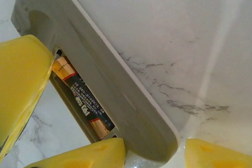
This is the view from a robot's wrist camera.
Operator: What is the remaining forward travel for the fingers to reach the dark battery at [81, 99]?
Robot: 16 mm
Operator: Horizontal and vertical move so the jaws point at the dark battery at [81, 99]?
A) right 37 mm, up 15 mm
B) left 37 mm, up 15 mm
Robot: B) left 37 mm, up 15 mm
